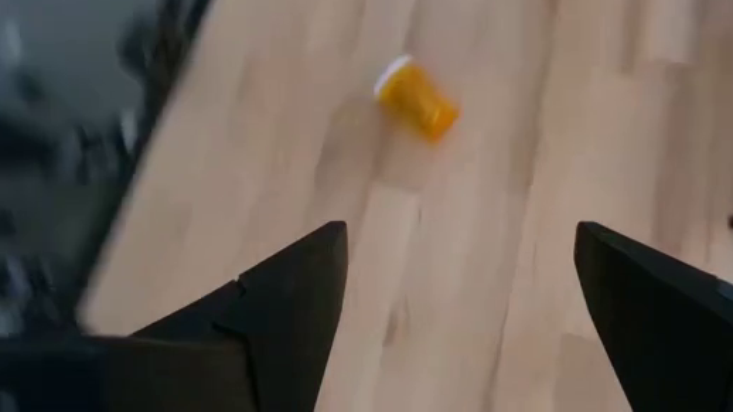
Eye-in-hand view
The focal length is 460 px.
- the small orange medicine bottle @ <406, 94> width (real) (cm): 4.4
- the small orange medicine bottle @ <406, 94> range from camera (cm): 40.4
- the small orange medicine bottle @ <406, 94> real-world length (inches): 3.2
